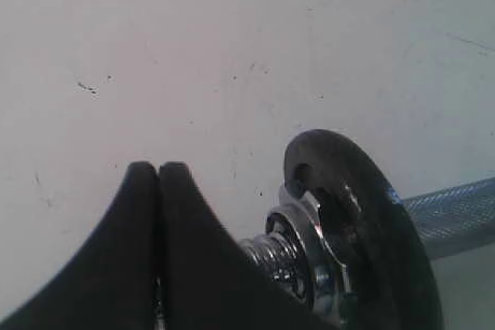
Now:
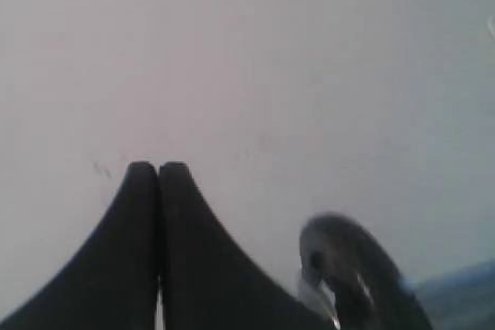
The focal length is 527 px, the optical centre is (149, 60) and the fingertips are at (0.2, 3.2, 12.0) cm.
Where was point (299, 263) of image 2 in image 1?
[282, 178]
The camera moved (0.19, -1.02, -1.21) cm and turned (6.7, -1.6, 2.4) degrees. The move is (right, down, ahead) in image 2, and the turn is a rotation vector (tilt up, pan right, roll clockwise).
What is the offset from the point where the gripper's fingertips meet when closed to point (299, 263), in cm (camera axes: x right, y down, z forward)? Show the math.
Same point in image 1: (282, 178)
Lens distortion: too large to triangulate
Depth by eye ≈ 26.7 cm
Right of the camera = (x − centre x) × depth ÷ focal length = (299 − 149) × 26.7 ÷ 527 = 7.6 cm
Down from the camera = (y − centre y) × depth ÷ focal length = (263 − 60) × 26.7 ÷ 527 = 10.3 cm
From the fingertips = (right, down, depth) − fingertips = (7.6, 10.3, 26.7) − (0.2, 3.2, 12.0) = (7.4, 7.1, 14.7) cm
Between the fingers? no
